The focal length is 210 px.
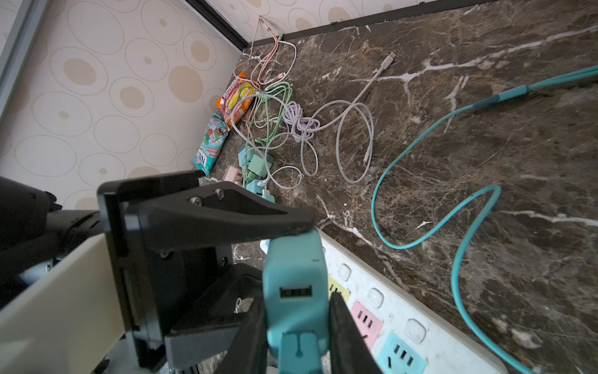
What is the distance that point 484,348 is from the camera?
0.572ft

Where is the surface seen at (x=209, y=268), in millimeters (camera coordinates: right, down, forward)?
(-63, 55, 147)

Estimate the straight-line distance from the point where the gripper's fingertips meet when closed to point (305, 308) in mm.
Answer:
19

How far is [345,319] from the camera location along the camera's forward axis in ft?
0.231

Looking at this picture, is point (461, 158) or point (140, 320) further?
point (461, 158)

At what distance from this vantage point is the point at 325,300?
0.260 feet

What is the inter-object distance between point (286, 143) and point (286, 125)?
1.63 inches

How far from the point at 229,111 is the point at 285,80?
19.1 cm

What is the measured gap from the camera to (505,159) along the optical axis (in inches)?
8.13

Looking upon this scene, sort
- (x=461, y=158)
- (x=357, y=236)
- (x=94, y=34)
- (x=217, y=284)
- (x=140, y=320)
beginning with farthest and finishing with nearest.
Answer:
(x=94, y=34) → (x=357, y=236) → (x=461, y=158) → (x=217, y=284) → (x=140, y=320)

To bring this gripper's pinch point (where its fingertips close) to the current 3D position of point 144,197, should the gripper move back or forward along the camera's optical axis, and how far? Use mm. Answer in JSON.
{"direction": "forward", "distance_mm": 20}

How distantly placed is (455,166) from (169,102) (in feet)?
2.562

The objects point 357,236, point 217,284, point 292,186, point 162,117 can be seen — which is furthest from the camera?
point 162,117

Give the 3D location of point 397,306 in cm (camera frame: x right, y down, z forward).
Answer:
(9.7, 11.2, 20.7)

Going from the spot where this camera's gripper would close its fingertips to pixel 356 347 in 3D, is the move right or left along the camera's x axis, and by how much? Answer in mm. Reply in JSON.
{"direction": "right", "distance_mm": 18}

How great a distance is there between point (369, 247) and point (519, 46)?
0.262 m

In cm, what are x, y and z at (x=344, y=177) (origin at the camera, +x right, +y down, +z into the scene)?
(6.9, -1.0, 31.8)

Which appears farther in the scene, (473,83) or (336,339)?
(473,83)

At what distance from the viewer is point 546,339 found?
0.536 feet

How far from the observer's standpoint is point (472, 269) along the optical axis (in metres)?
0.201

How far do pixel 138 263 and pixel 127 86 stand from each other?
0.722 m

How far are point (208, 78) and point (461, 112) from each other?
755 mm

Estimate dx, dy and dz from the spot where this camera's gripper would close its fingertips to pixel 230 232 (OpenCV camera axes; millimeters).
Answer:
(-32, -29, 6)

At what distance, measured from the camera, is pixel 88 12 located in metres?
0.520

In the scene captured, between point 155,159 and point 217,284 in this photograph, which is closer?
point 217,284

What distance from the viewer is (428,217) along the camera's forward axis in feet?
0.774

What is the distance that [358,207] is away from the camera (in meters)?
0.293
